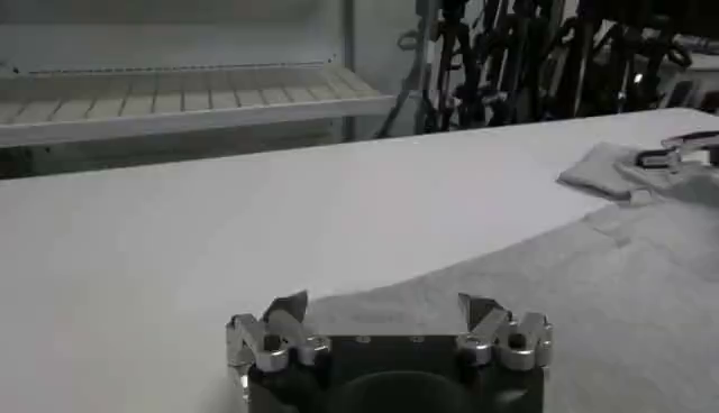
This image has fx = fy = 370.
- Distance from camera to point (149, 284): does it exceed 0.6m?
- No.
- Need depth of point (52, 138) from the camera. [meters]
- Around 0.69m.
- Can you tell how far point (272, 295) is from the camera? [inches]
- Around 11in.
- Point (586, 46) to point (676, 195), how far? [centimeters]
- Around 105cm.
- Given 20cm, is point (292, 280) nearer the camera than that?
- No.
